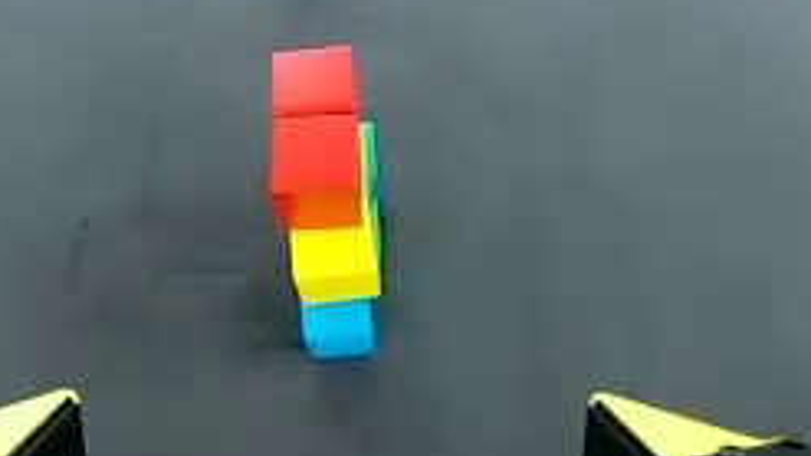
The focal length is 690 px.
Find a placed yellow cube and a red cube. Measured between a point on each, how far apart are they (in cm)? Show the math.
Placed yellow cube: pixel (333, 260), depth ≈ 25.0 cm
Red cube: pixel (310, 80), depth ≈ 25.6 cm
Offset in the image plane ≈ 6.7 cm
Depth offset = 25.6 - 25.0 = 0.6 cm
Total distance = √(offset in the image plane² + depth offset²) = √(6.7² + 0.6²) = 6.7 cm
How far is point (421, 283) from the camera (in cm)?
33.1
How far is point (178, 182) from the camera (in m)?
0.374
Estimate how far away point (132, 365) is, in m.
0.321
